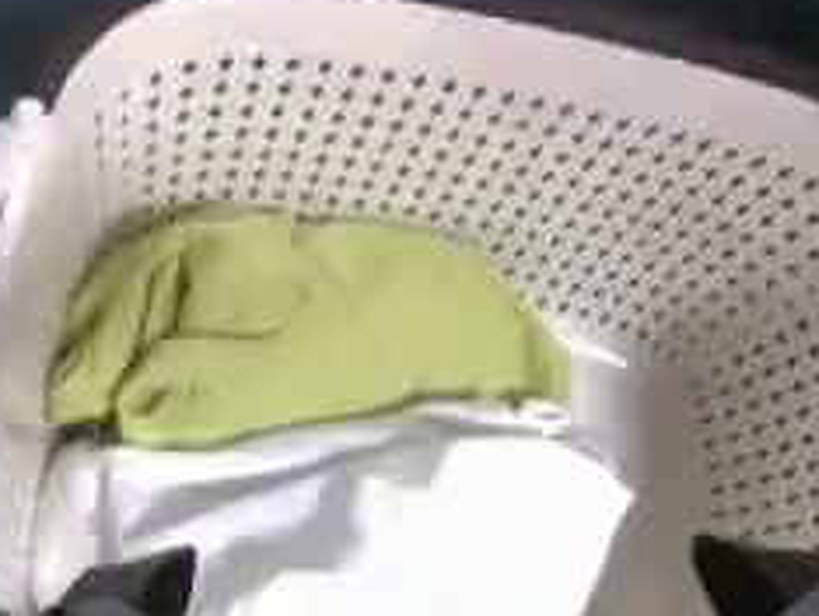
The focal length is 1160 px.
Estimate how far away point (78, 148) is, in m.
0.381
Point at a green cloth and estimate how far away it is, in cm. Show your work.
Location: (302, 316)
Endpoints: (308, 215), (308, 425)
Size in the image = 425 − 215 = 210 px
Real size ≈ 9.1 cm
Distance from the camera = focal length × real size ÷ size in the image = 1160 × 9.1 ÷ 210 = 50.3 cm
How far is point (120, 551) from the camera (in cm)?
40.6
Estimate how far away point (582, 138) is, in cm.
46.3
